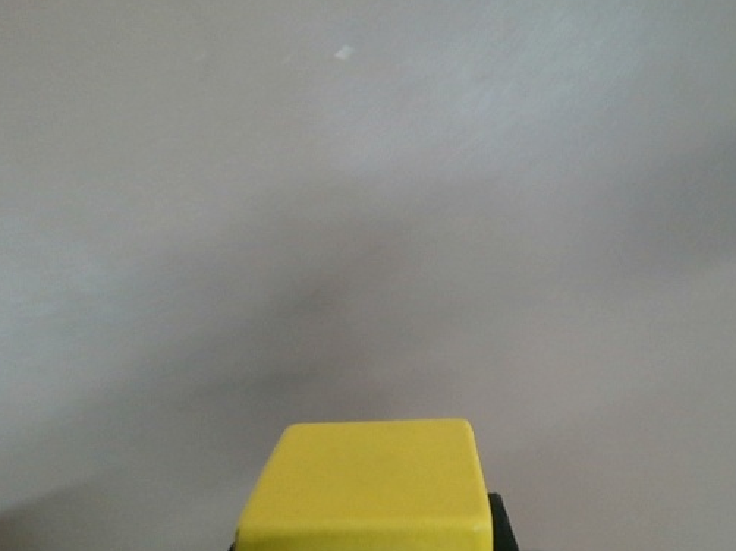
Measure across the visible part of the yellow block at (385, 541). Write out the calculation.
Physical size ≈ 4.8 cm
Edges: (236, 541), (491, 541)
Apparent size = 491 - 236 = 255 px
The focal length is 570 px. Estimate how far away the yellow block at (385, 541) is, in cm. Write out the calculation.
Distance = focal length * physical size / apparent size = 570 * 4.8 / 255 = 10.7 cm
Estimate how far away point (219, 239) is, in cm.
32.9
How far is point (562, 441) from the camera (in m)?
0.367
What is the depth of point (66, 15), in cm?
29.7
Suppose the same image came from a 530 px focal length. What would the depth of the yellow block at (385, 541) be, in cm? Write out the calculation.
Distance = focal length * physical size / apparent size = 530 * 4.8 / 255 = 10.0 cm
